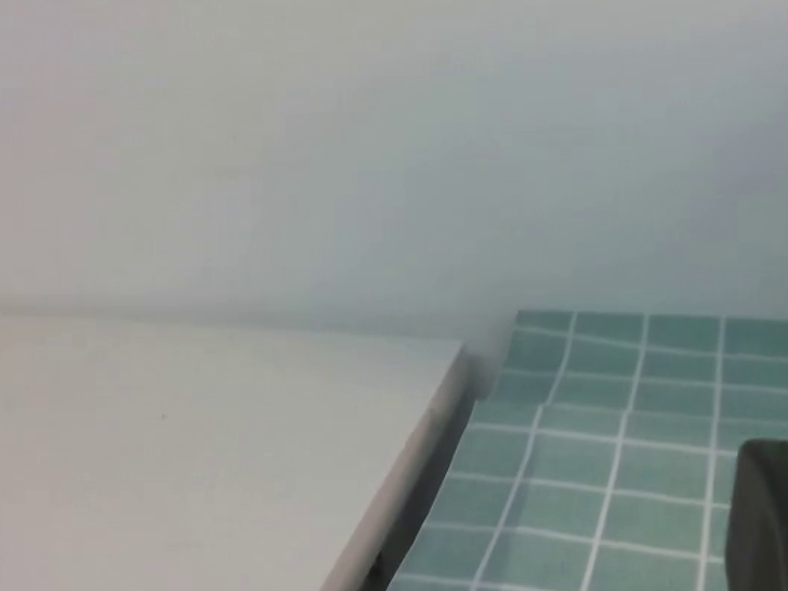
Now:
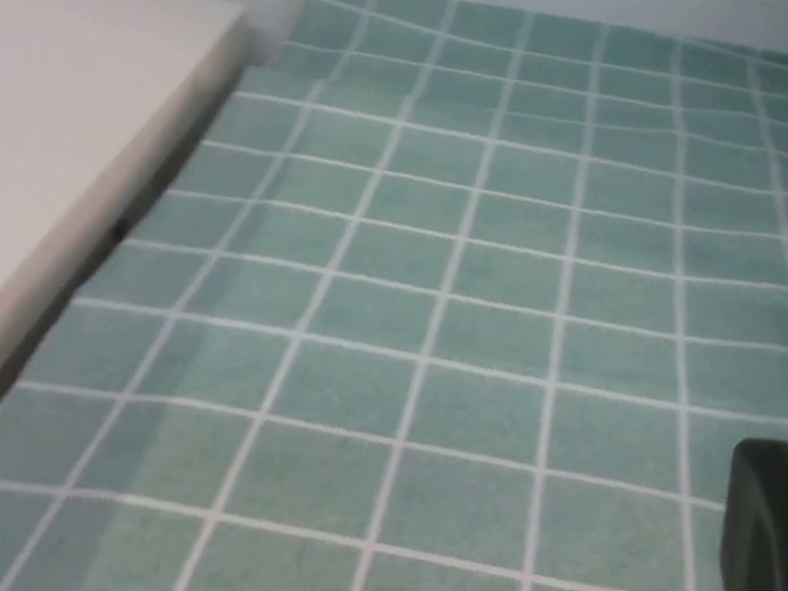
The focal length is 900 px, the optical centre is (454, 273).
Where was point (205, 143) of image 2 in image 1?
[450, 475]
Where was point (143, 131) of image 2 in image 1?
[394, 469]
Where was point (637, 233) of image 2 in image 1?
out of view
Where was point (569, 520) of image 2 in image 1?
out of view
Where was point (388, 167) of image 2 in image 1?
[616, 485]
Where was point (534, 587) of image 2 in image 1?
out of view
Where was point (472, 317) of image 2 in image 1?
out of view
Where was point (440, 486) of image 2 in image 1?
out of view
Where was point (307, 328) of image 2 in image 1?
out of view
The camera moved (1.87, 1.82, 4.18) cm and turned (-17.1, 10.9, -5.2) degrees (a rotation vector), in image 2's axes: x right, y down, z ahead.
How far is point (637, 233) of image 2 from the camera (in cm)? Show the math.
In image 1: out of view, so can't triangulate
Depth by eye: about 37.4 cm
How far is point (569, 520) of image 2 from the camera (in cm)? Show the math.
In image 1: out of view, so can't triangulate
Depth by eye: about 26.3 cm
